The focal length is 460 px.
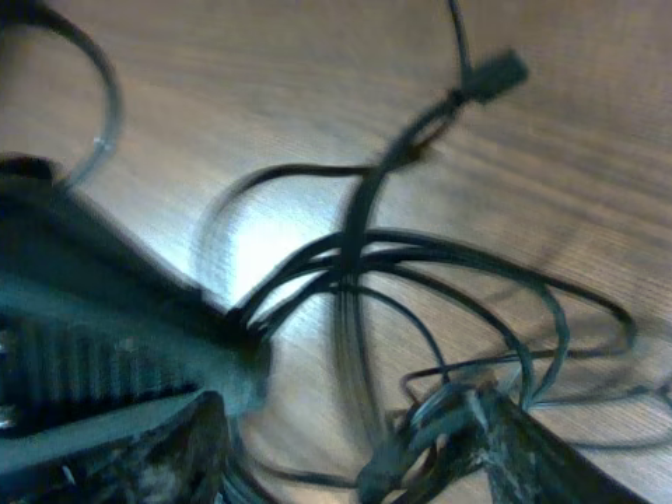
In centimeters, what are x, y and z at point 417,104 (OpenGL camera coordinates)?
(4.5, 8.1, -24.8)

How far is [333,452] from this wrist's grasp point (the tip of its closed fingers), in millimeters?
268

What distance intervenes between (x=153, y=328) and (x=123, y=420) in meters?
0.028

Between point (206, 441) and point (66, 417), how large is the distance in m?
0.052

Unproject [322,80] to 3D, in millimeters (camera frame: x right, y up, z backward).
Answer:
(-8, 109, -288)

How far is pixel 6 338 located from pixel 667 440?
9.79 inches

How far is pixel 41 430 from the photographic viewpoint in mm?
113

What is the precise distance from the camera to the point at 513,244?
226mm

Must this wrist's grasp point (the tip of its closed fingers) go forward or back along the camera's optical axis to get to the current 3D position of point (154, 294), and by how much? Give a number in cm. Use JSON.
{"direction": "forward", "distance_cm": 2.0}

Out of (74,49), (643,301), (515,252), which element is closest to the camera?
(643,301)

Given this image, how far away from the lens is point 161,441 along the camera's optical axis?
0.071m

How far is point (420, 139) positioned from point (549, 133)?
6.8 cm

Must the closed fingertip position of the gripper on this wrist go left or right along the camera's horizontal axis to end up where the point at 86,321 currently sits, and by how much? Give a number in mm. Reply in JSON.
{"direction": "left", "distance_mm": 61}

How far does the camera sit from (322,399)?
0.335 m

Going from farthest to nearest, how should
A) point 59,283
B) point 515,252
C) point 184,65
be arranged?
point 184,65, point 515,252, point 59,283

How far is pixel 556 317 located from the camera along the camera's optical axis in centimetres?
21.7

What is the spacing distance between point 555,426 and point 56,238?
0.232 m

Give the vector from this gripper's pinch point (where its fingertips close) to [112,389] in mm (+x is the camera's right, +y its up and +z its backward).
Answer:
(-59, 1, -19)

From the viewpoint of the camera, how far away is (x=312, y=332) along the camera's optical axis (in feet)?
1.082

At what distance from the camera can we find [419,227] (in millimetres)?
259

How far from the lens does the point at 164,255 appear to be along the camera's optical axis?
443 millimetres

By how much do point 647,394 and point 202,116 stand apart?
0.350 m

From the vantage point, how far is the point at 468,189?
237 millimetres

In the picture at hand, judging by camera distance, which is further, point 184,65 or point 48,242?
point 184,65

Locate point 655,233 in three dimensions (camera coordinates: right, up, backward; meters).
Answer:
(0.136, 0.008, -0.185)

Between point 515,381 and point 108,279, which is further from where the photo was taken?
point 515,381

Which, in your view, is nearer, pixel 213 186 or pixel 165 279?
pixel 165 279
